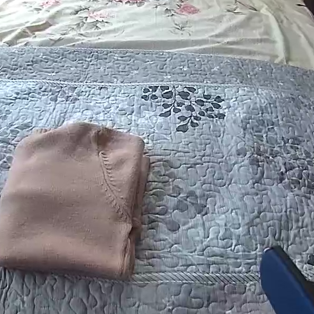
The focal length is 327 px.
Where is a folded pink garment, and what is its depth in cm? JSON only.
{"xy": [74, 201], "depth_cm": 48.7}
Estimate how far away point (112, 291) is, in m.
0.449
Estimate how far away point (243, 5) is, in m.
1.130
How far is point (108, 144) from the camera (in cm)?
56.5
